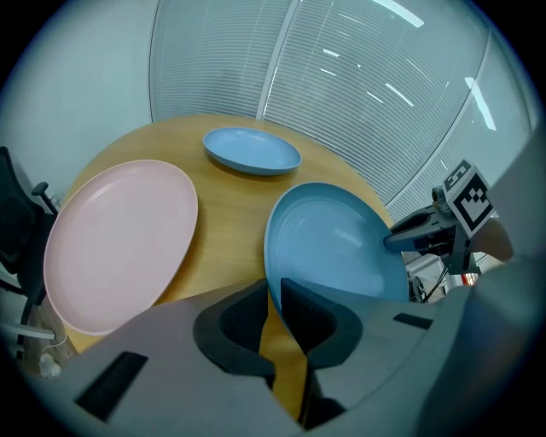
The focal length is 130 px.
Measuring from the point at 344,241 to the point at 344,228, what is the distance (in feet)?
0.072

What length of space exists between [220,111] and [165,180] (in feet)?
2.961

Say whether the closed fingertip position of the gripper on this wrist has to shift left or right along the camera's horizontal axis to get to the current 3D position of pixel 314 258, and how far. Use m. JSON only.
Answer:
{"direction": "right", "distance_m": 0.041}

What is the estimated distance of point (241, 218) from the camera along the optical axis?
0.634 ft

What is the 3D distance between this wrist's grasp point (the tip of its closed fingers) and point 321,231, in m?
0.090

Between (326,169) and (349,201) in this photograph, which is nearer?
(349,201)

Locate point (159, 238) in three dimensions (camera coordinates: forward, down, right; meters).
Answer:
(0.127, 0.026, -0.142)

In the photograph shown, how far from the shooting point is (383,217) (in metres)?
0.356

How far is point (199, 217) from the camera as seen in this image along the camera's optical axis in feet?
0.564

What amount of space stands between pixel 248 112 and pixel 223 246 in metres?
0.903

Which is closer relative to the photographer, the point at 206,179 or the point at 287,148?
the point at 206,179

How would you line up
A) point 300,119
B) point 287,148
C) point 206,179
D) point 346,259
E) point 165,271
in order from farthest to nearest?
point 300,119 → point 287,148 → point 206,179 → point 346,259 → point 165,271

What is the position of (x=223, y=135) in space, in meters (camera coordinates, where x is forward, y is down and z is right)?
(0.321, -0.238, -0.147)

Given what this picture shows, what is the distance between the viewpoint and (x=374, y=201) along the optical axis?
404mm

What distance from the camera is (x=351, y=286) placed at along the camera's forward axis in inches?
5.71

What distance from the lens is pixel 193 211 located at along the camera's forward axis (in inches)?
5.84

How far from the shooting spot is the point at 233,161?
0.224 meters

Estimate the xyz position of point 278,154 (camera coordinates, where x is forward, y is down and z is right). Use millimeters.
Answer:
(353, -183, 12)

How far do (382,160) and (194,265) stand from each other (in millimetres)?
1057

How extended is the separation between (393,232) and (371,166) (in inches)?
30.89

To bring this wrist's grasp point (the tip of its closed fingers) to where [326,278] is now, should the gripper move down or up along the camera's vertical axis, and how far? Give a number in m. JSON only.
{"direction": "down", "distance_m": 0.021}

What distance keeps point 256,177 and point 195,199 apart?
0.485 feet

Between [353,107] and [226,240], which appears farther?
[353,107]

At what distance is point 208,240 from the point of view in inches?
6.15

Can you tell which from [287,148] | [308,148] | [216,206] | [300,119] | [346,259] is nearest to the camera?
[346,259]

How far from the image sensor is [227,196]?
21.4 cm

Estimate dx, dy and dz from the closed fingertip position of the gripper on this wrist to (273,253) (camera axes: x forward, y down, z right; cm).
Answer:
(2.7, -1.5, -0.9)
